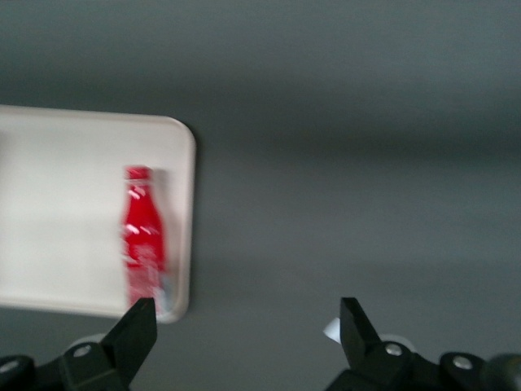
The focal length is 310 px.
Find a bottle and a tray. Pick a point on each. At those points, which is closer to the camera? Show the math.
Bottle: at (143, 236), depth ~ 37.7 cm
Tray: at (63, 158), depth ~ 41.6 cm
Compare the depths: 37.7 < 41.6
Closer: bottle
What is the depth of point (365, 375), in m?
0.078
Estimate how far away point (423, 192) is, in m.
0.398
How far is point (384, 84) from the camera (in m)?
0.391
